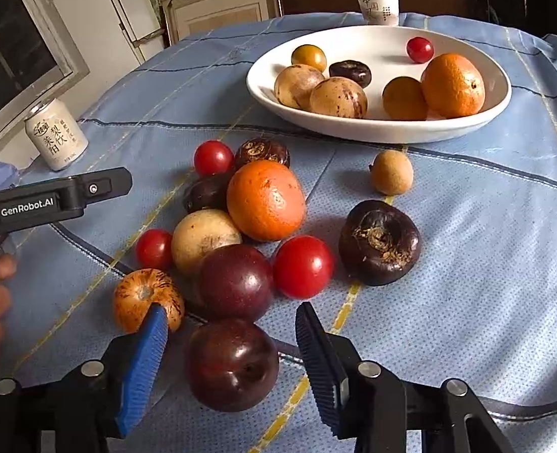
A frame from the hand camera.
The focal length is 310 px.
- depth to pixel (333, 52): 13.1 inches
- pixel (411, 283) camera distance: 5.9 inches
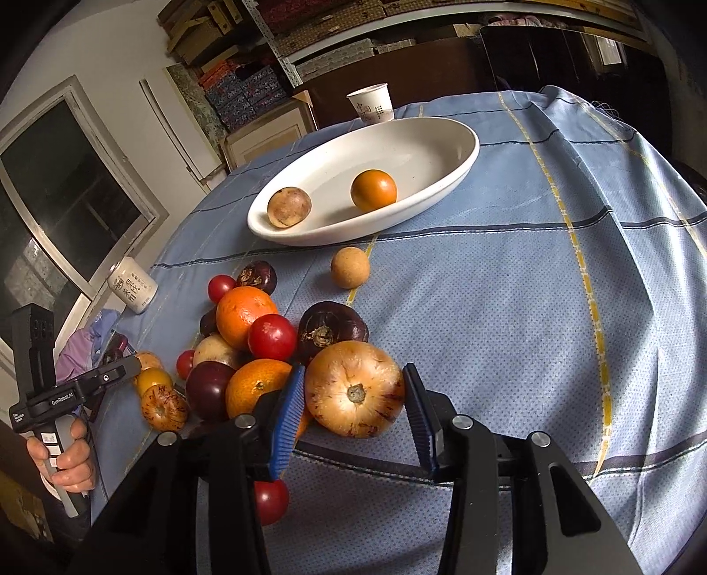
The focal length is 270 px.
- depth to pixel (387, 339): 6.1 inches
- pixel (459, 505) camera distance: 1.8 inches
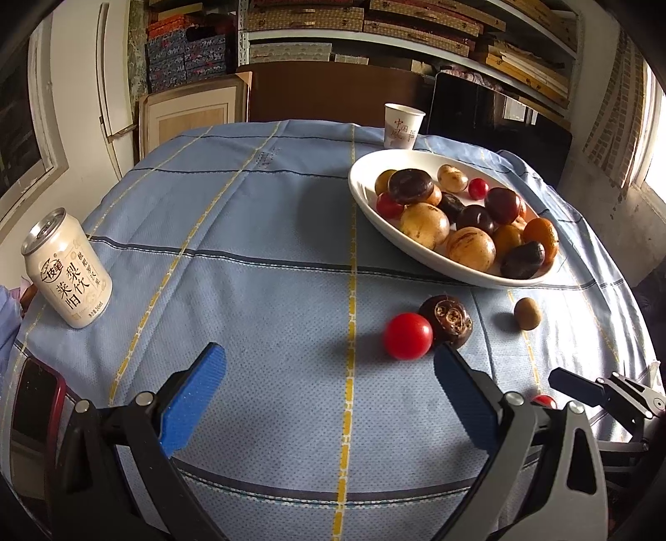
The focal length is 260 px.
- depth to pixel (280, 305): 7.1 inches
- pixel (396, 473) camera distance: 4.2 inches
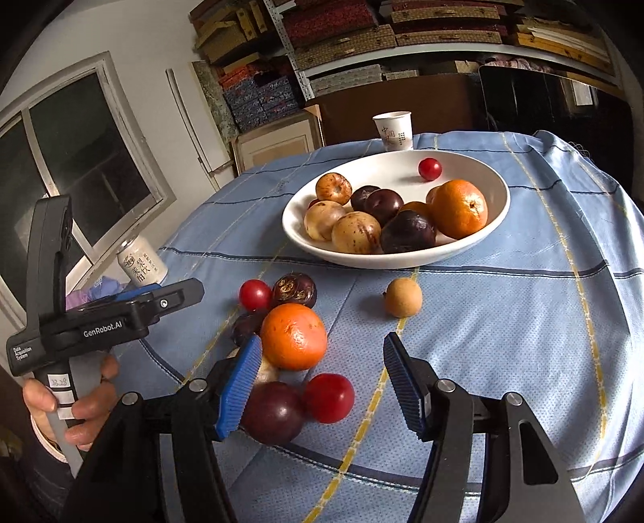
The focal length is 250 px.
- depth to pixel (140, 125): 35.7 inches
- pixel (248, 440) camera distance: 5.3 inches
